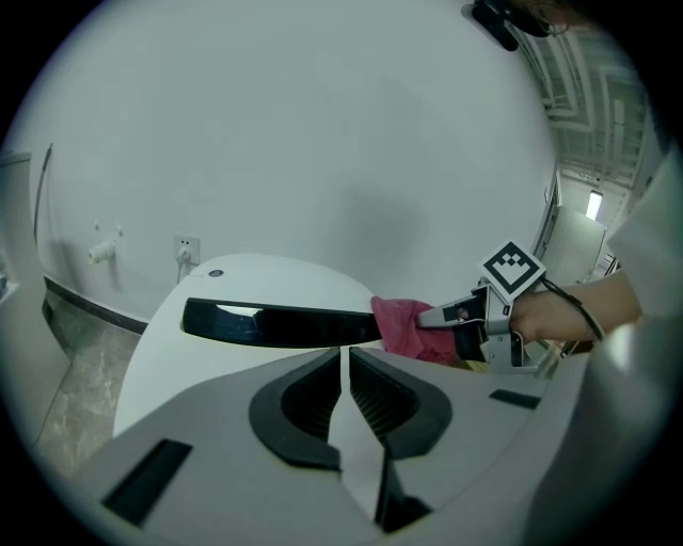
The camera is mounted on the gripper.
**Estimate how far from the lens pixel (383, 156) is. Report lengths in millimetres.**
402 millimetres

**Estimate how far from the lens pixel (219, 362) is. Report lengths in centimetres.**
12.6 centimetres

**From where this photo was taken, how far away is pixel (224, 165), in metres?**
0.304 metres

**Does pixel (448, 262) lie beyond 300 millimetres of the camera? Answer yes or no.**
Yes

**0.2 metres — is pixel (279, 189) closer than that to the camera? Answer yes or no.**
No

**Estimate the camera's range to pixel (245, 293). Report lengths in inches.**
7.5 inches

